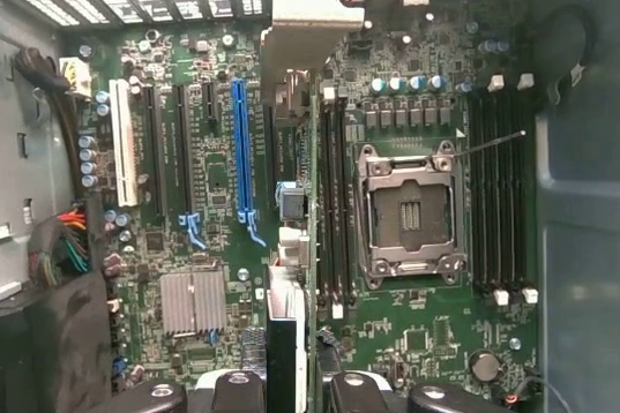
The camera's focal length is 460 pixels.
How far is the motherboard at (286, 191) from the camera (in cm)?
32.6
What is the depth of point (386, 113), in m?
0.313
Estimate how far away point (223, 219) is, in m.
0.323
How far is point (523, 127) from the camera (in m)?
0.318
